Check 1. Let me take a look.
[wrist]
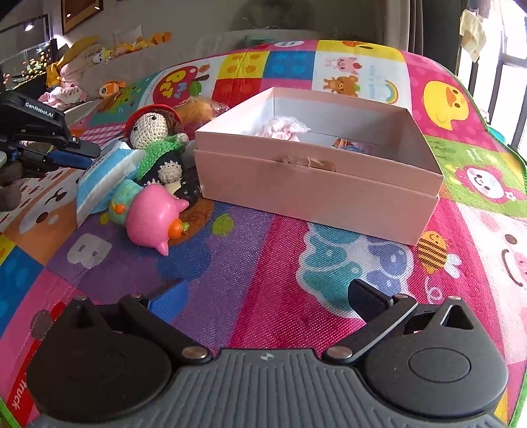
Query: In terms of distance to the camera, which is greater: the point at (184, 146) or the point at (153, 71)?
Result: The point at (153, 71)
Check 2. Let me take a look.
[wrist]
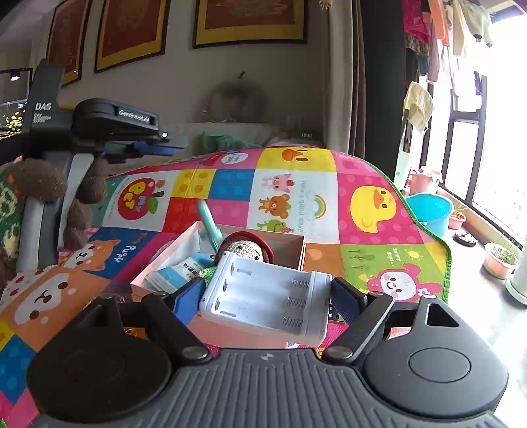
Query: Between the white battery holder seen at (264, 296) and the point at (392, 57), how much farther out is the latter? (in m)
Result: 0.667 metres
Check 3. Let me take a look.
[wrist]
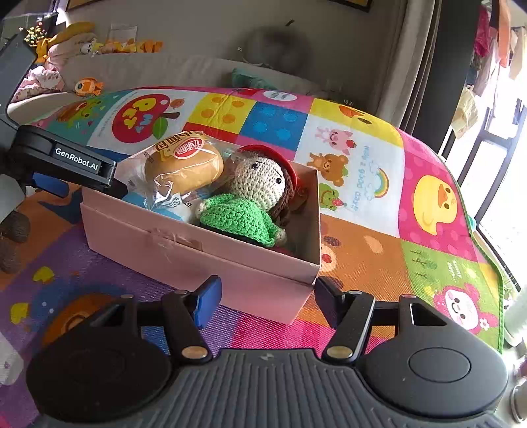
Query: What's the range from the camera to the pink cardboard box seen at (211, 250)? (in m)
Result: 0.158 metres
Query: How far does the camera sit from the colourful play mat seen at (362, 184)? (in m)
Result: 0.381 metres
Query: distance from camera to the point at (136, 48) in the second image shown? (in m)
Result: 1.211 metres
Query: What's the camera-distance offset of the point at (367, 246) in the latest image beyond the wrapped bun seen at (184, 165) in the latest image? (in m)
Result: 0.137 metres
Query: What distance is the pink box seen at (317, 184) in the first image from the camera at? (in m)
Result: 0.174 metres
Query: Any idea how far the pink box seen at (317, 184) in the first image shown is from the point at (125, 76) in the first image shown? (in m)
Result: 1.652 metres
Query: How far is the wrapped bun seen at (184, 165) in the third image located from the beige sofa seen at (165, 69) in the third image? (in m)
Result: 1.172 metres
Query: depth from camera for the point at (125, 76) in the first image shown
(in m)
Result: 1.179 metres
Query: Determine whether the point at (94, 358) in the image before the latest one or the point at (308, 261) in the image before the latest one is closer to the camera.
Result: The point at (94, 358) in the image before the latest one
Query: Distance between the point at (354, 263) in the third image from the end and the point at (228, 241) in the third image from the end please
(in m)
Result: 0.096 metres
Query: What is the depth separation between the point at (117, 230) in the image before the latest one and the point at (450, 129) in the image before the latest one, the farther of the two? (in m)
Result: 1.754 metres
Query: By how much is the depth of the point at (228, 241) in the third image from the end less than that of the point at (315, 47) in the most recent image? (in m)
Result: 0.788 metres
